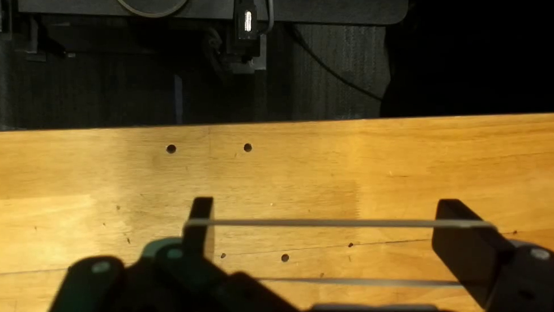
The spot at column 51, row 133 — depth in meters? Return JSON. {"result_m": 0.405}
hey which is further back, the spot at column 466, row 303 or the spot at column 12, row 205
Return JSON. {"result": "spot at column 466, row 303"}
Which of the spot at column 69, row 306 and the spot at column 468, row 224 is the camera farther from? Return JSON. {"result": "spot at column 468, row 224"}
How far does the spot at column 62, row 223 lie from the point of view of this shot in meters? Return JSON. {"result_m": 0.417}
What depth does the camera see the spot at column 502, row 150 at in meters? Return JSON. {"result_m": 0.522}
Checking: how far is the spot at column 12, row 205 from the spot at column 466, row 303 in meters? Return JSON. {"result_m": 0.542}
How far does the spot at column 69, row 306 sit from the spot at column 468, row 224 in meters? Return JSON. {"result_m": 0.121}
